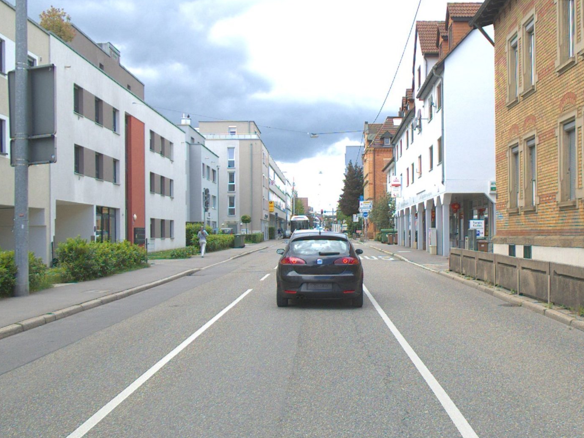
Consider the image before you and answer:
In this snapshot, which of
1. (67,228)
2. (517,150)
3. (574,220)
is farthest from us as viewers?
(67,228)

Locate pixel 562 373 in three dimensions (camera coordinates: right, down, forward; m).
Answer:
(2.94, 1.60, 7.21)

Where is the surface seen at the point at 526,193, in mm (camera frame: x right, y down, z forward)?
(7108, -744, 20276)

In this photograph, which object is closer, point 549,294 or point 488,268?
point 549,294

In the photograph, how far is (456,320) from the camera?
37.5ft

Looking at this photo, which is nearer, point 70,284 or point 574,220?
point 574,220

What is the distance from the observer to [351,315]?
39.6 feet

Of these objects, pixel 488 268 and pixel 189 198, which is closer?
pixel 488 268

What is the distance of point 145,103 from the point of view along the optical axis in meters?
46.3

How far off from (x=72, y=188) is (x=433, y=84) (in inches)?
771

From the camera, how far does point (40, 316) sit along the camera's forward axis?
1250 cm

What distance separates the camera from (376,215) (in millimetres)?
77044

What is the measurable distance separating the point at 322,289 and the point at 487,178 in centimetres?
2337

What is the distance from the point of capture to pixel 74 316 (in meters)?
13.3

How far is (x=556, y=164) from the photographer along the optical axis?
17.6m

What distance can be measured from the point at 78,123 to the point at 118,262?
12044 millimetres

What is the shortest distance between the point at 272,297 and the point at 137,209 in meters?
30.5

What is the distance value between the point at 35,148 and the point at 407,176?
3981cm

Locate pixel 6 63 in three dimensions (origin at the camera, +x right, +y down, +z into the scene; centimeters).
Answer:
(-1068, -557, 2655)

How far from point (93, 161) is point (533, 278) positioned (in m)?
26.8

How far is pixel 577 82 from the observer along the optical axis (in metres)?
16.0

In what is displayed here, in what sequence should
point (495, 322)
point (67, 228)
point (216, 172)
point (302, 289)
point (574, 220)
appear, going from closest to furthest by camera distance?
1. point (495, 322)
2. point (302, 289)
3. point (574, 220)
4. point (67, 228)
5. point (216, 172)

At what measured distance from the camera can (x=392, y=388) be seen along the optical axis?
6525mm
